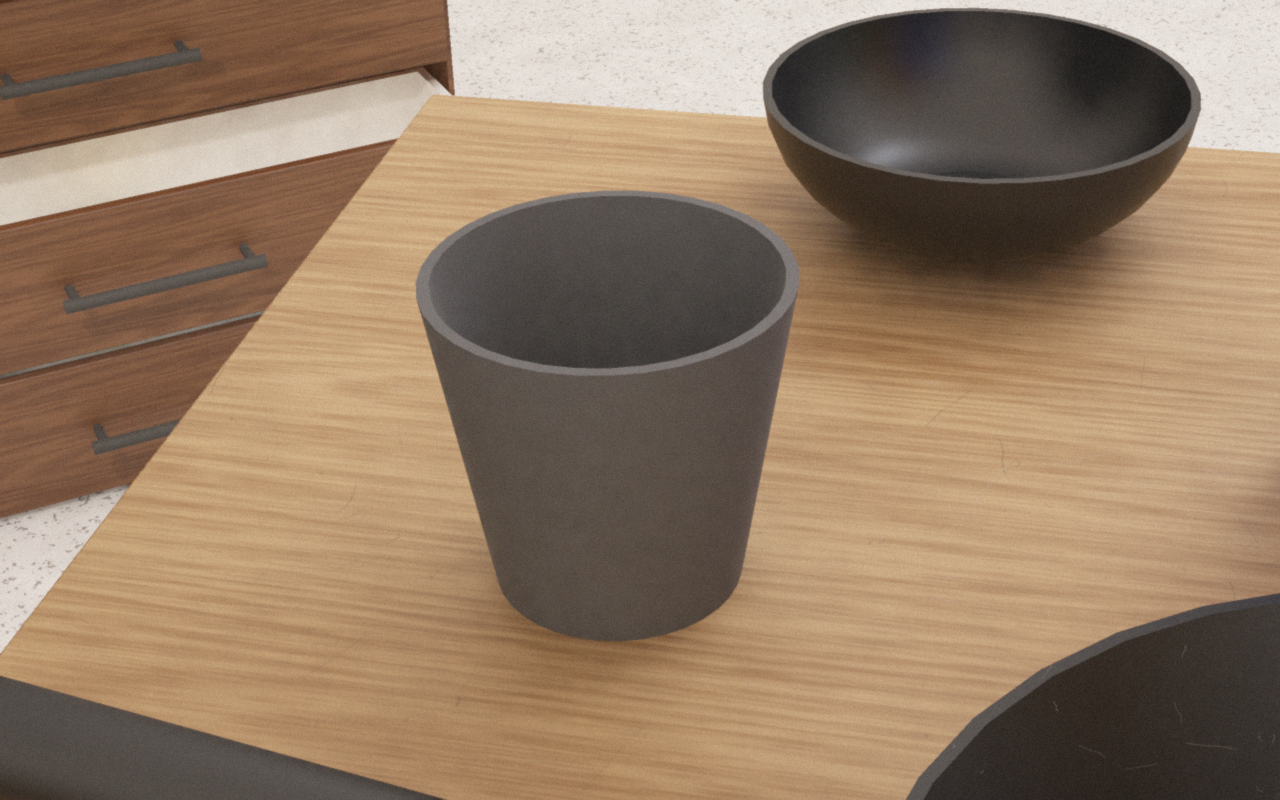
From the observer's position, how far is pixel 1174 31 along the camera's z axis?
2.514 metres

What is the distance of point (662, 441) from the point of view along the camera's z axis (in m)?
0.454

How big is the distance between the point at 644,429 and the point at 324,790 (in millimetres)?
122

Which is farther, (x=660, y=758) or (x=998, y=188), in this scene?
(x=998, y=188)

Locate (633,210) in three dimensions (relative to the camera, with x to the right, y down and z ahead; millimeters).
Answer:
(-2, -48, 513)

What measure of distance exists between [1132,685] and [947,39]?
1.137ft

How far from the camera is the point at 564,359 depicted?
1.727 ft

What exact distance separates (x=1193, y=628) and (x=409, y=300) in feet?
0.975

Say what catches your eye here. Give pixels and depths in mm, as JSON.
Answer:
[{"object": "bowl", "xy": [979, 126], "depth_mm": 711}]

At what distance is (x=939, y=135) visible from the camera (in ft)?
2.329

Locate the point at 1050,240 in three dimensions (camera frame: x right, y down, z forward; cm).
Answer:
(12.4, -4.8, 61.8)

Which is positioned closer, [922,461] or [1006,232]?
[922,461]

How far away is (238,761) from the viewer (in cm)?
36.5

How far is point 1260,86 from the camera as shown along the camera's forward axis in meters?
2.367

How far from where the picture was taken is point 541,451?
1.501 feet

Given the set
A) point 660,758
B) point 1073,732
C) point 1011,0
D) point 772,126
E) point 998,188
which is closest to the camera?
point 1073,732

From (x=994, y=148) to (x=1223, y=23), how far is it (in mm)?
1958

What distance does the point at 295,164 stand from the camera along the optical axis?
65.27 inches
